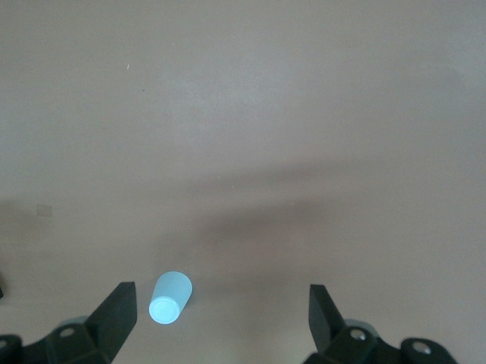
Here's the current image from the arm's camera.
Is the breadth of the blue cup at <172, 291> smaller than 16 centimeters? True or false? true
Estimate the distance between the camera and the blue cup at <172, 291>. I need it in centimeters. Number only. 54.7
Before I go further, how long is the blue cup at <172, 291>, in centimeters? Number only. 10.2
